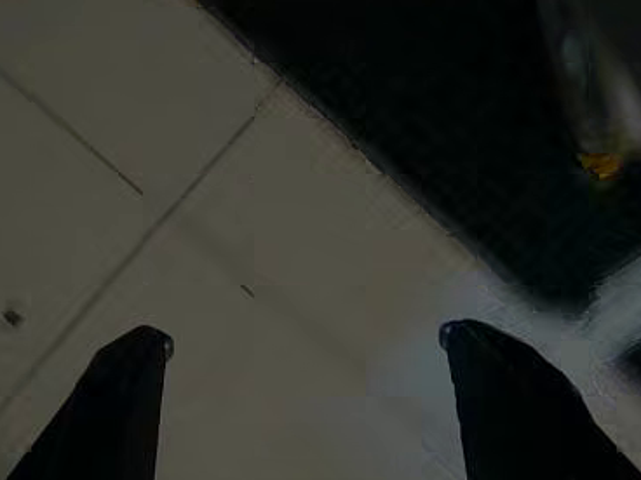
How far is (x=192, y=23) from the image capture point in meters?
0.648

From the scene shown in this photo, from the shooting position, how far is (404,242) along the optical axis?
704 millimetres

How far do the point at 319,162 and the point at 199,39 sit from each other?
0.527 feet

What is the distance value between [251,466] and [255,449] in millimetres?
25

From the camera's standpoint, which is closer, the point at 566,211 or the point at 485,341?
the point at 485,341

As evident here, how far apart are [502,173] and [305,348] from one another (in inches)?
11.52

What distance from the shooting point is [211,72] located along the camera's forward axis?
2.198 feet

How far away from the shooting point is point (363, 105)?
0.651 meters

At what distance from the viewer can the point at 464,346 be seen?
0.356 feet

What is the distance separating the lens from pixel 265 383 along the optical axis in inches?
32.11

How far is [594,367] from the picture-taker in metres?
0.729

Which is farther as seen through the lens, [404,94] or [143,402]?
[404,94]

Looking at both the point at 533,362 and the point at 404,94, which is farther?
the point at 404,94

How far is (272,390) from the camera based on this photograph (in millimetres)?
818

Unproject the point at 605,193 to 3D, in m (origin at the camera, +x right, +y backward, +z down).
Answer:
(0.246, -0.640, -0.040)

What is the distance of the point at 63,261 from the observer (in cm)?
79.0

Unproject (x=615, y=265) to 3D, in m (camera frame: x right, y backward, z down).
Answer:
(0.267, -0.671, 0.023)

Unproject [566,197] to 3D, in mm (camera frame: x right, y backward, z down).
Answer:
(215, -646, -37)

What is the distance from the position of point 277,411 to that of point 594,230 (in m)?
0.395

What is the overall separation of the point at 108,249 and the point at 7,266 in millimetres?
122

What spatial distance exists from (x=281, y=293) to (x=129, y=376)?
0.691 metres
